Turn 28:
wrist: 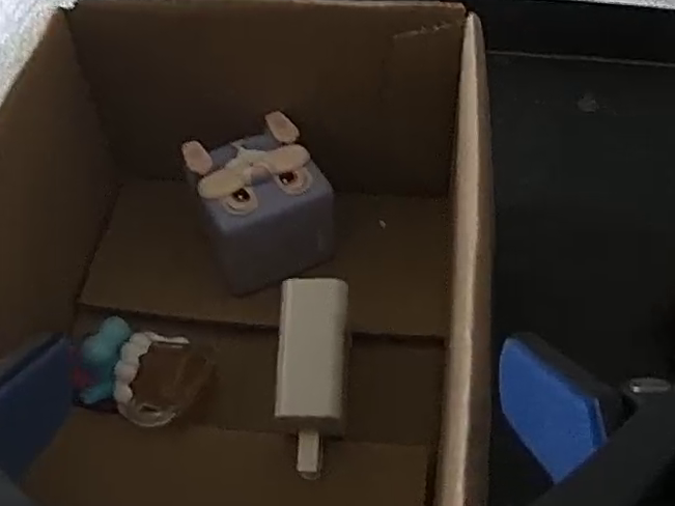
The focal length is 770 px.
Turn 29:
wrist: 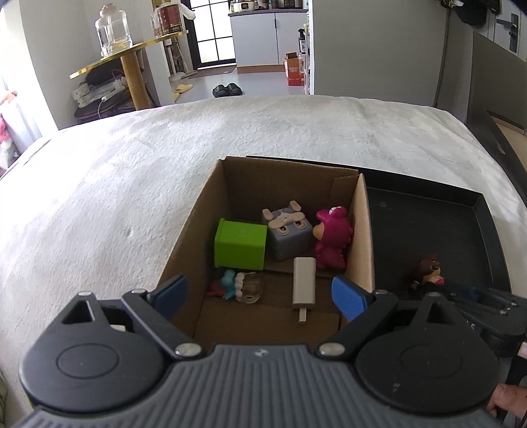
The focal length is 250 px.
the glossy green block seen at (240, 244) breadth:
5 cm
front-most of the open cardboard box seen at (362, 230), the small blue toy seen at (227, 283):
The open cardboard box
